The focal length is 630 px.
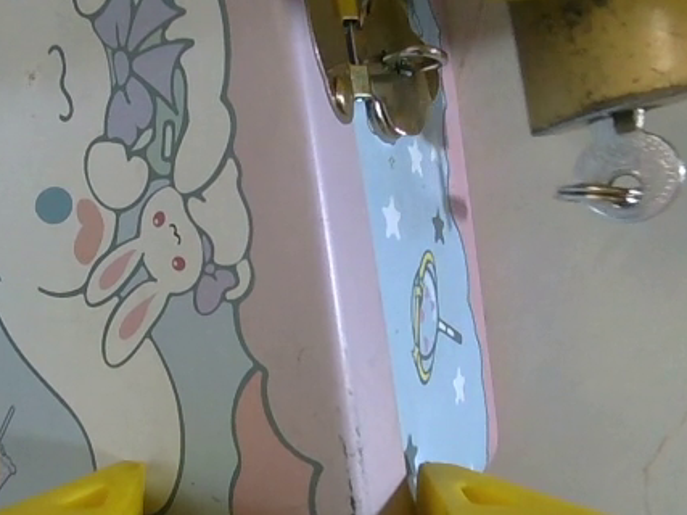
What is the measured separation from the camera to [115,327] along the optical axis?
0.084 meters

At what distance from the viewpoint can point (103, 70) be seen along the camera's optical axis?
80 mm

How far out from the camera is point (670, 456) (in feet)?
0.410

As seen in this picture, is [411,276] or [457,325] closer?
[411,276]

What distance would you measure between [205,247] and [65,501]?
3.7 centimetres

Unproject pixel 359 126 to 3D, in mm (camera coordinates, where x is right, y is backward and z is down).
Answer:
(2, -83, -17)

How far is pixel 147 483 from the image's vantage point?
85mm

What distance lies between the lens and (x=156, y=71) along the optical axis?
0.252 feet

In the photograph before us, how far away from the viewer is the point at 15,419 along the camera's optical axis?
0.094m

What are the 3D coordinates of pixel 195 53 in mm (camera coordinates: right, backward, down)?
(-18, -75, -24)

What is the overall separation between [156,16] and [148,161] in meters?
0.018

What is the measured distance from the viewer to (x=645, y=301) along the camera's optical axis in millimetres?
124

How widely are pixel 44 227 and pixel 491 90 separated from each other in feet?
0.294

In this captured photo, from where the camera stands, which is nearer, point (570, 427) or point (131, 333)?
point (131, 333)

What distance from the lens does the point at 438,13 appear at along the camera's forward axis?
0.132 metres

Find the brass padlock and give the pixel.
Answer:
[625,32]

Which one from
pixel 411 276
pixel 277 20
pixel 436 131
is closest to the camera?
pixel 277 20

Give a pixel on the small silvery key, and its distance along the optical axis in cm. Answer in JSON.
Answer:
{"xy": [625, 176], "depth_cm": 12.3}

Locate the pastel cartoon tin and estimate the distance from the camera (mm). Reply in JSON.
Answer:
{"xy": [53, 200], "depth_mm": 86}
